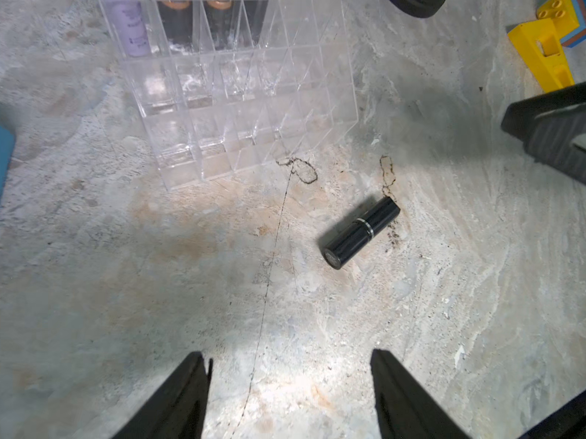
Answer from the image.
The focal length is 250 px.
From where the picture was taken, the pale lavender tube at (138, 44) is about 138 mm away.
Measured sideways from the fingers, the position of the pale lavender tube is 84 mm to the left.
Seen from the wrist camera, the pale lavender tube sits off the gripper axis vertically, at 110 mm up.
